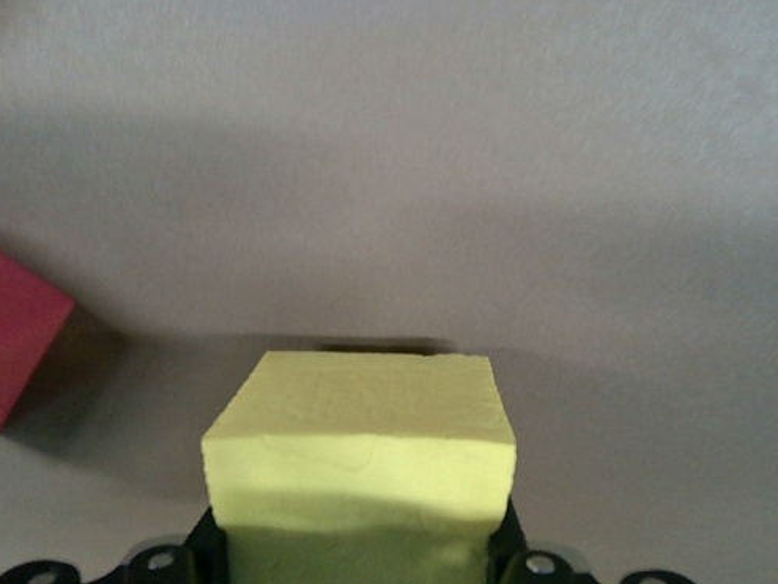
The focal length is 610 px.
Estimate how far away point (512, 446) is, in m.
0.12
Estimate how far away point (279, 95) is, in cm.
17.5
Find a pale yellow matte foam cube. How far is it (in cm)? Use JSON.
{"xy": [359, 469], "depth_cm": 12.3}
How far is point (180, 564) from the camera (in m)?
0.11
